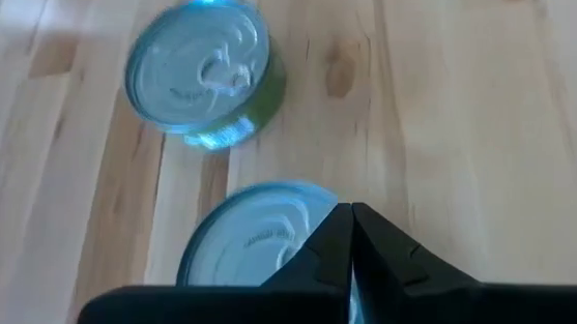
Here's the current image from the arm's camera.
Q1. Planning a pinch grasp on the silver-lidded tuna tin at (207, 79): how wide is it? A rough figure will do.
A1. 81 mm.

